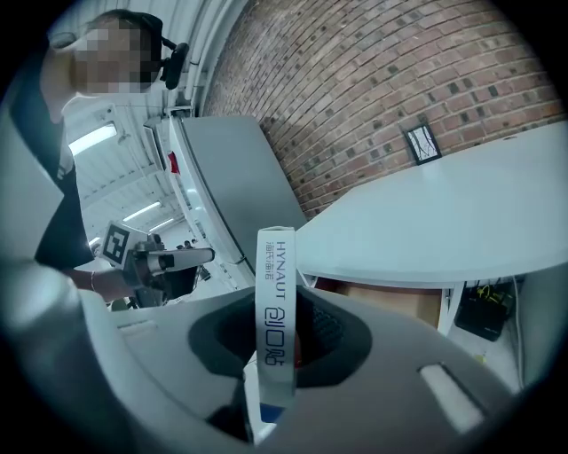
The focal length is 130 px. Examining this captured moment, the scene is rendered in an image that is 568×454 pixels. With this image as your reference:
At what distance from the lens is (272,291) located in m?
0.08

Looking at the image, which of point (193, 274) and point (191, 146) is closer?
point (193, 274)

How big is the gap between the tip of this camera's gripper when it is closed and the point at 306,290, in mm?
31

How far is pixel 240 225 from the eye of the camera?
2.102ft

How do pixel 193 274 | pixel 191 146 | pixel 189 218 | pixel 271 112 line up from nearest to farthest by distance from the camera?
pixel 193 274, pixel 191 146, pixel 271 112, pixel 189 218

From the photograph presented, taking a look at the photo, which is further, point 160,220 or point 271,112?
point 160,220

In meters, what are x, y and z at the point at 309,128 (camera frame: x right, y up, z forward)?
(0.146, 0.530, 0.663)

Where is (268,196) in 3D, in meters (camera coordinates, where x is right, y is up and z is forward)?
(-0.087, 0.146, 0.768)

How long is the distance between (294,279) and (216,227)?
1.907 feet

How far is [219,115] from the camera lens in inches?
46.99

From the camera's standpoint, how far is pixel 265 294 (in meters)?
0.08

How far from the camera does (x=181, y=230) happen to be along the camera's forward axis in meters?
4.37

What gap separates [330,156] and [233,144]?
54.8 cm

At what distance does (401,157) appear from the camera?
1.402 ft

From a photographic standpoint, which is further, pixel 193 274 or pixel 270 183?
pixel 270 183

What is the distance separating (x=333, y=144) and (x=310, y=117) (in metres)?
0.20

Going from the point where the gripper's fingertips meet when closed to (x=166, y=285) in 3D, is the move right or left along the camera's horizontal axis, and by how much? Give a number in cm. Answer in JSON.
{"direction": "left", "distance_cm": 20.9}

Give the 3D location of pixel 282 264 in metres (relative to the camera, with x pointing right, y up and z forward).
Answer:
(-0.001, -0.027, 0.081)

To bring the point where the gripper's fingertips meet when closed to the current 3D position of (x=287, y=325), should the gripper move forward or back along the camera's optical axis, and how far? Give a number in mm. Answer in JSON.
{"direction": "back", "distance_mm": 36}

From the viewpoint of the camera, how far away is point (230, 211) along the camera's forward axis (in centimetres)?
61.9

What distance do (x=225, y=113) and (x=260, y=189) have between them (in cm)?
110.6

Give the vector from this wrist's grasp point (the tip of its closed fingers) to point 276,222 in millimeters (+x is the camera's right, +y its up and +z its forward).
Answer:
(-34, 49, 664)

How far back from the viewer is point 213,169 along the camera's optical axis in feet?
1.95

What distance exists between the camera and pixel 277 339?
0.226 feet

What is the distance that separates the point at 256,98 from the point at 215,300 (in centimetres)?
120.9

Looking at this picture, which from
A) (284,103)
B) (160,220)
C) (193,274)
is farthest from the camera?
(160,220)

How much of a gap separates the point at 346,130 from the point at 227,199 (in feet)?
2.20
